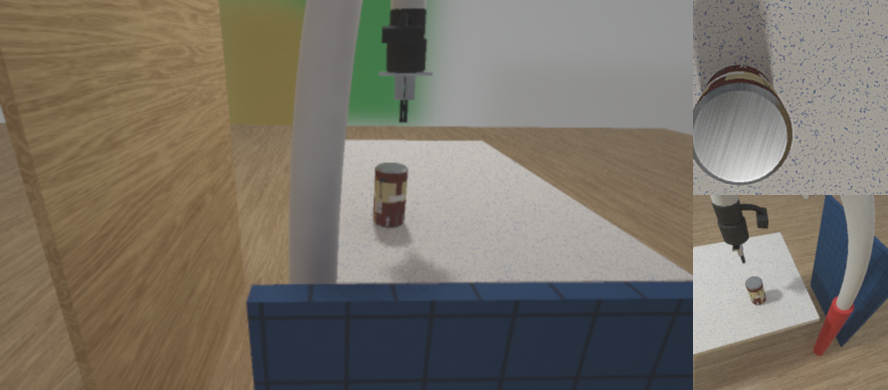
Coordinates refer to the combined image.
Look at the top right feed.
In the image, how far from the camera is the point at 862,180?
38.2 cm

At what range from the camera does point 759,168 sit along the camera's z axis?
0.782 ft

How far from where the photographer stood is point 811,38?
35.1 cm

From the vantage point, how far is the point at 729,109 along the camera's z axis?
229 millimetres

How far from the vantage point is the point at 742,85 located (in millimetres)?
231

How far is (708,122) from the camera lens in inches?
9.00
